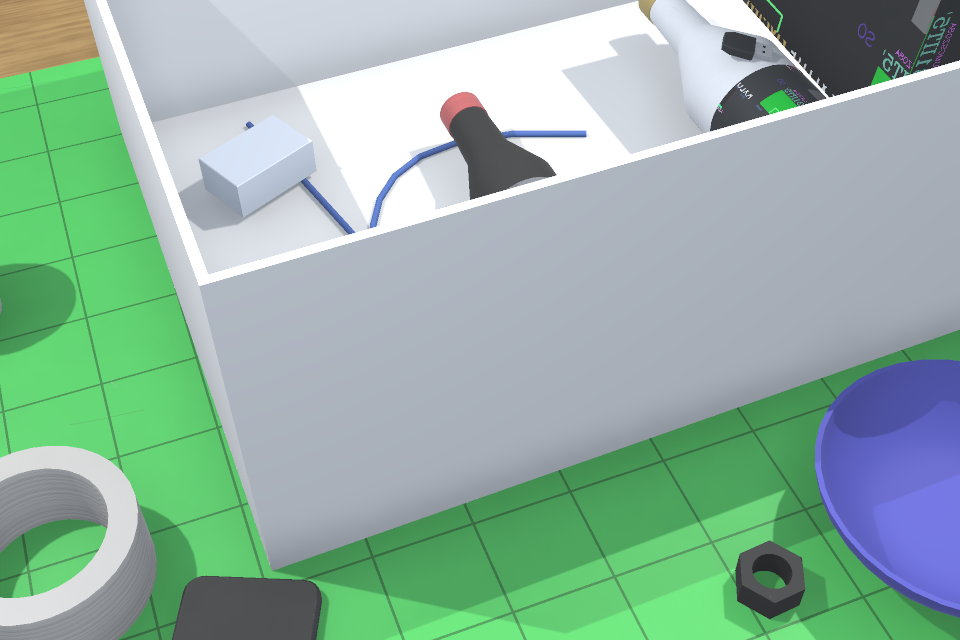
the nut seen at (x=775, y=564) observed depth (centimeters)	65.1
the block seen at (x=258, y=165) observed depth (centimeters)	82.6
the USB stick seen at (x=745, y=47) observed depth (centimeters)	82.3
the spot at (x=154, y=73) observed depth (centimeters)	88.1
